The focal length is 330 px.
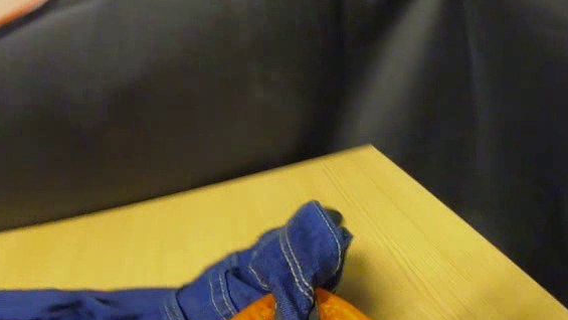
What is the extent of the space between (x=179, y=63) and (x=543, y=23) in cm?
63.9

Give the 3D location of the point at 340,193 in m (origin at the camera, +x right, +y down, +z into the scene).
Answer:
(0.076, 0.052, 0.429)

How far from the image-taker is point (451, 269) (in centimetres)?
26.8

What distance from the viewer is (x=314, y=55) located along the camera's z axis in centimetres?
43.9

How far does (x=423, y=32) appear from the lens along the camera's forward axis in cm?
46.9

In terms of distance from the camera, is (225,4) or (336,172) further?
(336,172)

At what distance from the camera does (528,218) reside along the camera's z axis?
0.506 meters

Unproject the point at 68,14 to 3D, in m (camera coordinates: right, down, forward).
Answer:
(-0.275, -0.204, 0.299)

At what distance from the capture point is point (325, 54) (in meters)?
0.444

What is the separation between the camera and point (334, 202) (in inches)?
16.25

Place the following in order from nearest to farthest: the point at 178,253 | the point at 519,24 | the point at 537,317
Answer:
the point at 537,317
the point at 178,253
the point at 519,24

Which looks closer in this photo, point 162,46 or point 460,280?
point 460,280

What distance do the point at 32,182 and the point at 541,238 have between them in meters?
0.917

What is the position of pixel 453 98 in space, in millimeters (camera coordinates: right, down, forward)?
(331, -136, 555)

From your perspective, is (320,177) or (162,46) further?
(320,177)

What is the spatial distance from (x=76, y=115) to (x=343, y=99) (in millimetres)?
397

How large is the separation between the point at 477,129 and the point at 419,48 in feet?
0.846

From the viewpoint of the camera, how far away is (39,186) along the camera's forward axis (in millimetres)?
391

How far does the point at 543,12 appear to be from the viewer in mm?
395

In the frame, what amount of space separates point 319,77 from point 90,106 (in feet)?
1.080

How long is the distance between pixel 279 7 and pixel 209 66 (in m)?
0.132

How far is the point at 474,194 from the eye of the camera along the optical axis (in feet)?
2.040

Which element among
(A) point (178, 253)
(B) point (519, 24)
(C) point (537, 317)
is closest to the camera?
(C) point (537, 317)
